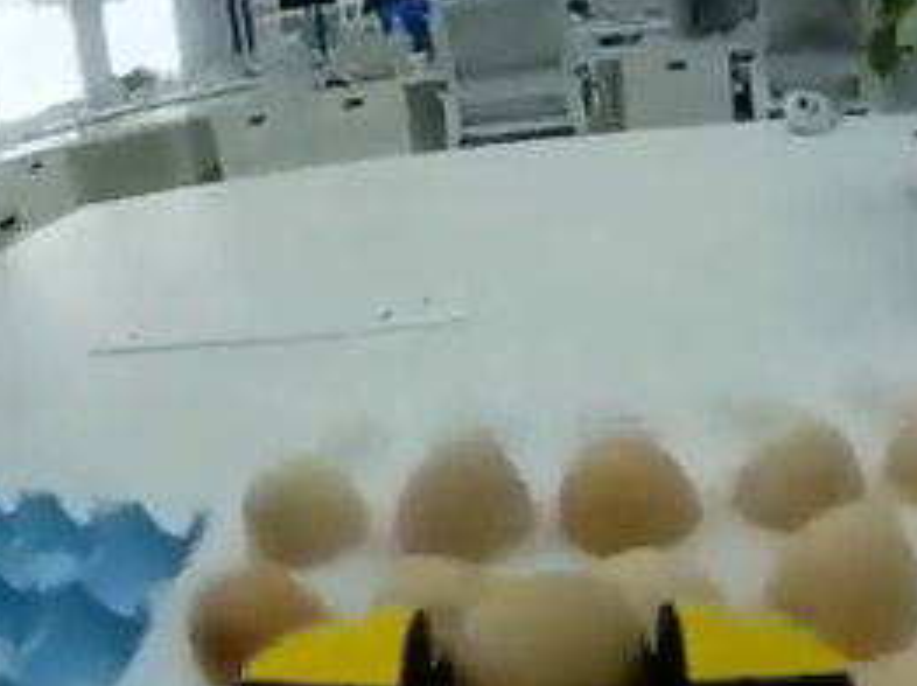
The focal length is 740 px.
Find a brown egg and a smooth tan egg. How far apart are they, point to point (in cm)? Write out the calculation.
Brown egg: at (803, 470), depth ≈ 20.1 cm
Smooth tan egg: at (470, 505), depth ≈ 20.7 cm
Difference across the image ≈ 9.8 cm
Depth difference = 20.7 − 20.1 = 0.6 cm
Distance = √(difference across the image² + depth difference²) = √(9.8² + 0.6²) = 9.8 cm
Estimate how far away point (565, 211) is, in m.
0.664
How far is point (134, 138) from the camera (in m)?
3.006
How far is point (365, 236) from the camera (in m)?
0.660
